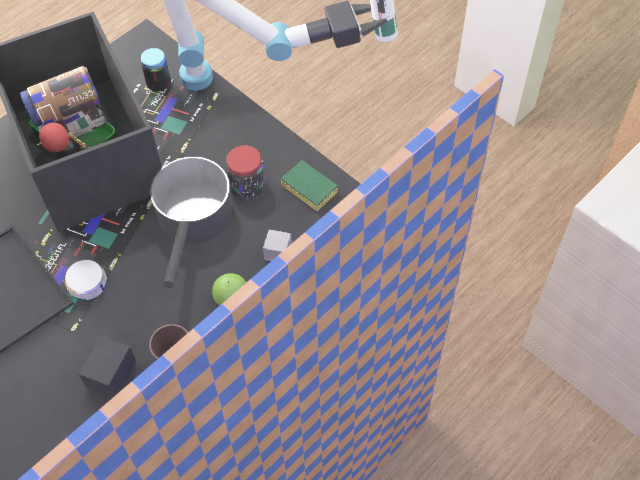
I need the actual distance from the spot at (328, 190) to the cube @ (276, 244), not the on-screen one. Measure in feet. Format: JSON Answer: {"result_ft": 0.6}
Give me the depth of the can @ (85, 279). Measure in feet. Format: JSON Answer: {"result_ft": 6.5}
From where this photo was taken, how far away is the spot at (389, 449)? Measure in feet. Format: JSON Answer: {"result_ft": 8.8}
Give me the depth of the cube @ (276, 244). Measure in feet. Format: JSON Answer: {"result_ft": 6.6}
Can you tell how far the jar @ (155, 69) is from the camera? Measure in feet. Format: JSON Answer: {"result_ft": 7.3}
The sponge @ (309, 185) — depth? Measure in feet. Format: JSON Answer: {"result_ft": 6.9}
